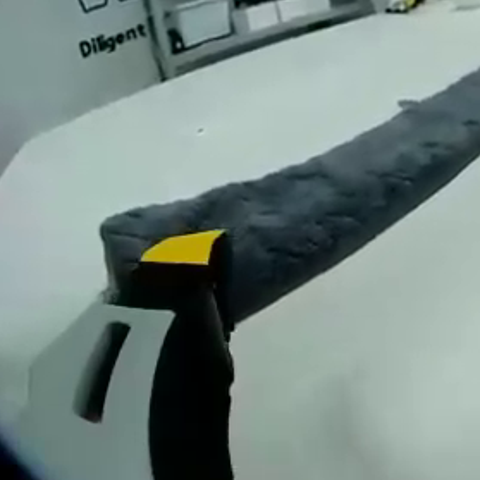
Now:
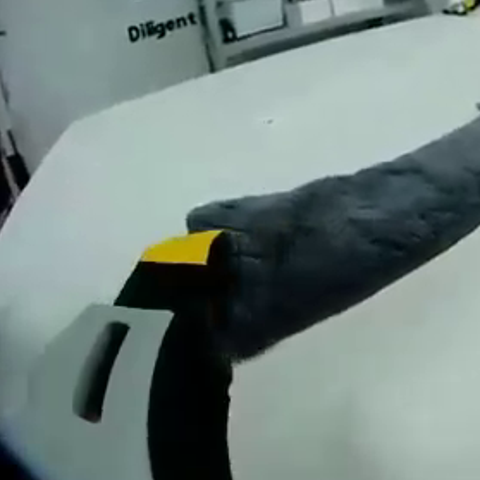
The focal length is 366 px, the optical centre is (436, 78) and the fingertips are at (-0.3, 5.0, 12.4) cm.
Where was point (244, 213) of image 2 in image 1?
[146, 222]
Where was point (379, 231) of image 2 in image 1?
[276, 239]
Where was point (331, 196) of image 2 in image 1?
[232, 203]
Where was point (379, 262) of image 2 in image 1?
[274, 269]
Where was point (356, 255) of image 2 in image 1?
[253, 263]
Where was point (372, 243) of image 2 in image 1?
[268, 251]
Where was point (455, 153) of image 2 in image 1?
[361, 156]
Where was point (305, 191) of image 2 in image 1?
[206, 199]
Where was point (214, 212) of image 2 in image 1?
[120, 222]
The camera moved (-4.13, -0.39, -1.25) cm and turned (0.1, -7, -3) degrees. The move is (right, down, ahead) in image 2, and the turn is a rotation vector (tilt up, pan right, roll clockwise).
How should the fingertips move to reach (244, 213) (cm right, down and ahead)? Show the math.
Same point in image 1: (146, 222)
Lens distortion: too large to triangulate
Depth ≈ 19.0 cm
Right of the camera ≈ -11.8 cm
Down from the camera ≈ 8.3 cm
Offset = (right, down, depth) − fingertips = (-11.8, 8.3, 19.0) − (-0.3, 5.0, 12.4) = (-11.5, 3.3, 6.6) cm
Would closing now pinch that exact spot? no
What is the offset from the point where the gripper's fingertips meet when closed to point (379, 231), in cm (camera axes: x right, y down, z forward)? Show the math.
Same point in image 1: (276, 239)
Lens distortion: too large to triangulate
Depth ≈ 21.0 cm
Right of the camera ≈ -3.5 cm
Down from the camera ≈ 9.5 cm
Offset = (right, down, depth) − fingertips = (-3.5, 9.5, 21.0) − (-0.3, 5.0, 12.4) = (-3.2, 4.5, 8.6) cm
Would closing now pinch that exact spot? no
